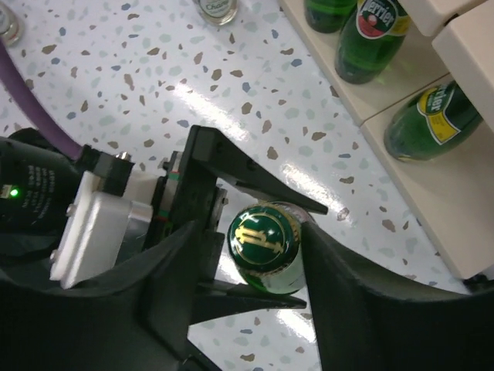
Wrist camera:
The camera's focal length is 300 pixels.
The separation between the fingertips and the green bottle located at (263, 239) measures 1 centimeter.
